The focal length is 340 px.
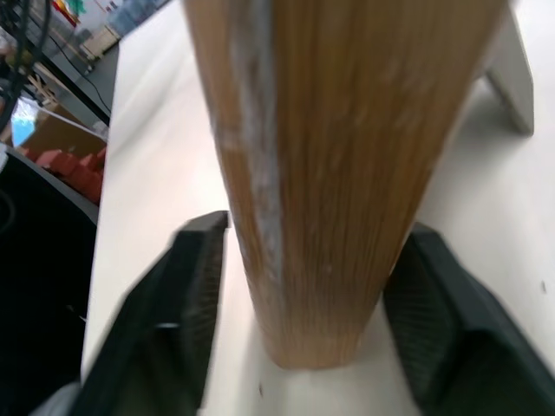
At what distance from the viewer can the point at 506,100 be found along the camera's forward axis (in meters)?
0.112

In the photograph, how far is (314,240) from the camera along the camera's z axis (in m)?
0.060

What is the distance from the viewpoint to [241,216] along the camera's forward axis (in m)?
0.063

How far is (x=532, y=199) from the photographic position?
111mm

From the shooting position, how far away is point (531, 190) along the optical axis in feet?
0.371

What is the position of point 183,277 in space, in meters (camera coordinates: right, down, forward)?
(-0.017, 0.013, 0.064)

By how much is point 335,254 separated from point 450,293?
2.1cm

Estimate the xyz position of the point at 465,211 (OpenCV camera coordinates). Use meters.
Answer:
(0.067, 0.001, 0.119)

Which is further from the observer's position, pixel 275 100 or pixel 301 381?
pixel 301 381

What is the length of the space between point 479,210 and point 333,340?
2.79 inches

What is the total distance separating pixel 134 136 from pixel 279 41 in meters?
0.288

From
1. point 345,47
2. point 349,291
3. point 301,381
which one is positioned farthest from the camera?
point 301,381

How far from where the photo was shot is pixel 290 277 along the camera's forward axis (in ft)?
0.222

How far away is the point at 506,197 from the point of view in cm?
11.5

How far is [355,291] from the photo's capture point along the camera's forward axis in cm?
7.1

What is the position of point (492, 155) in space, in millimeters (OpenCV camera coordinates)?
(82, -20, 126)

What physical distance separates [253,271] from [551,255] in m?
0.089

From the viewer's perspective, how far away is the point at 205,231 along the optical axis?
7.6 centimetres

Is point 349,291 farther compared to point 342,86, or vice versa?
point 349,291

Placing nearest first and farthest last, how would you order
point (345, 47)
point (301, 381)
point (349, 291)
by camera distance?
point (345, 47) → point (349, 291) → point (301, 381)
